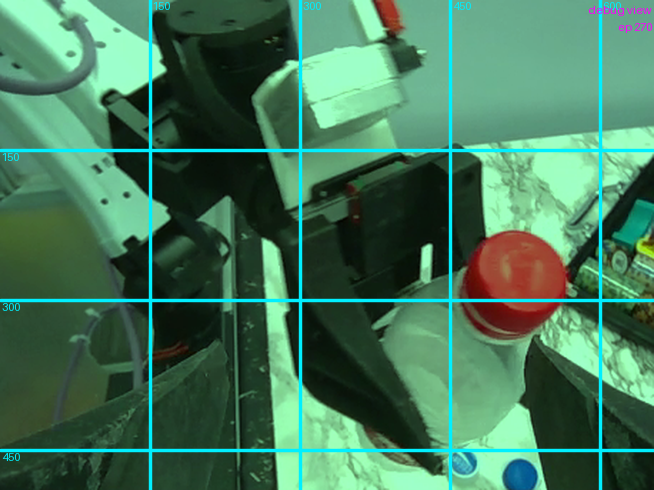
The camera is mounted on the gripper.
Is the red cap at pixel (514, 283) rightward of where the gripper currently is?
yes
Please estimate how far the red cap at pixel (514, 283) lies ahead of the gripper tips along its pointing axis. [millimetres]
about 29 millimetres
